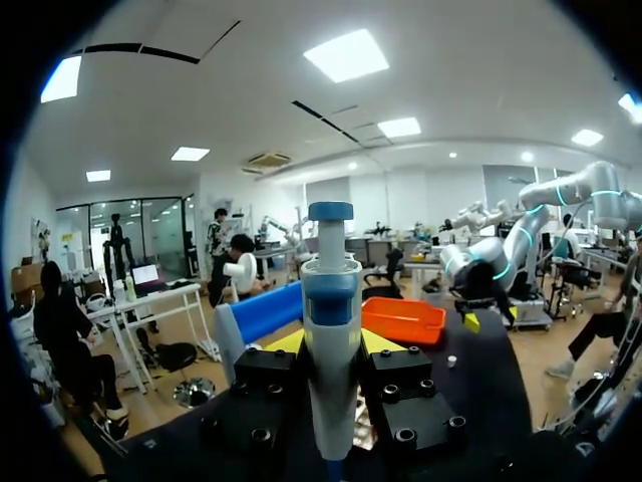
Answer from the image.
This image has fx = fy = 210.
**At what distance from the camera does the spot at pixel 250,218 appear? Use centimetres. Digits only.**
507.7

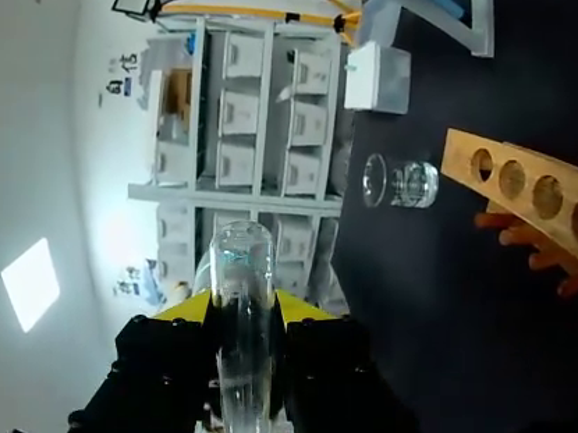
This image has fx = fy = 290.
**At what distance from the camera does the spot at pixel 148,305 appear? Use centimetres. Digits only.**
277.3

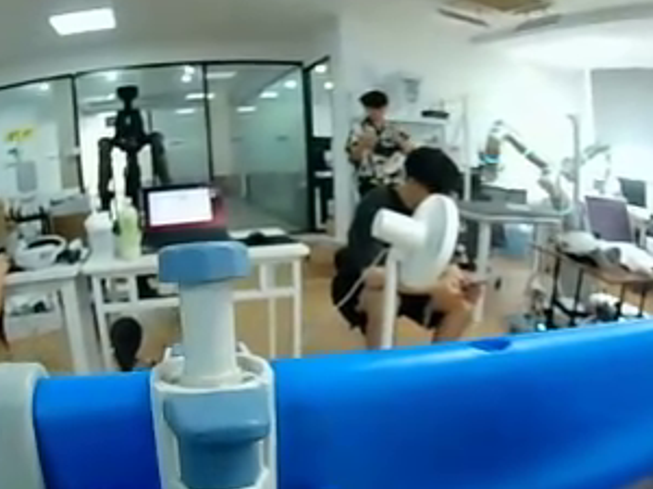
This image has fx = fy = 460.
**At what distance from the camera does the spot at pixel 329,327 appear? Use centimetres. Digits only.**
297.5

